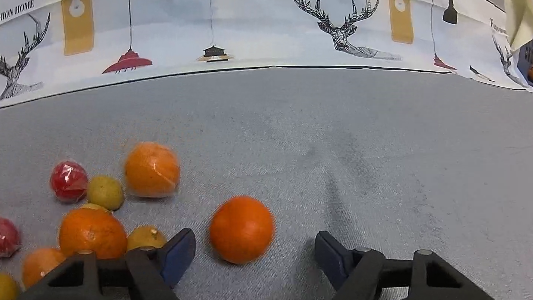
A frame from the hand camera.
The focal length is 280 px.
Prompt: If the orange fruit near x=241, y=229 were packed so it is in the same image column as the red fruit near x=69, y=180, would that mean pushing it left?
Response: yes

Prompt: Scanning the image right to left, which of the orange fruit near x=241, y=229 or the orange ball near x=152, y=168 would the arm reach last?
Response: the orange ball

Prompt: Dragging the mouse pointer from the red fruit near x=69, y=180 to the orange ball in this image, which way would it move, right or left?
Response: right

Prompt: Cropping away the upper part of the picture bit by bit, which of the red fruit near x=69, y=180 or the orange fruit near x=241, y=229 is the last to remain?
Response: the orange fruit

